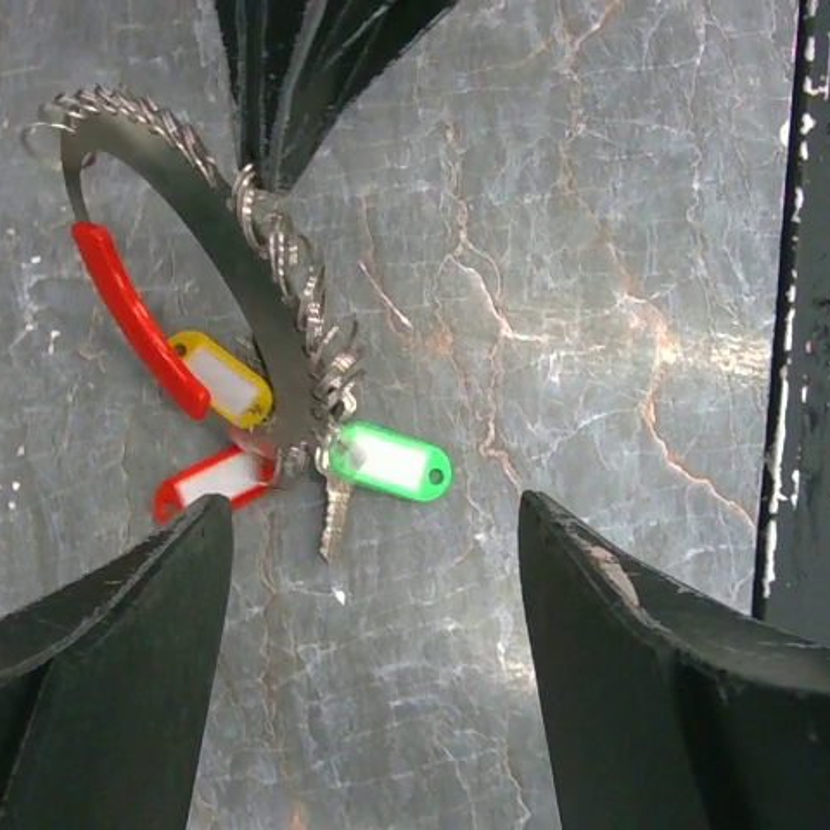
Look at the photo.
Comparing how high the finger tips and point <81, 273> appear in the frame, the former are lower.
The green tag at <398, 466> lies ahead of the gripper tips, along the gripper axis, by 8.6 centimetres.
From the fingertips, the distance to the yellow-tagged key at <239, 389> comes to 14.8 centimetres.
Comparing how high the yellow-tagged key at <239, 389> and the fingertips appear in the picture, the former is higher.
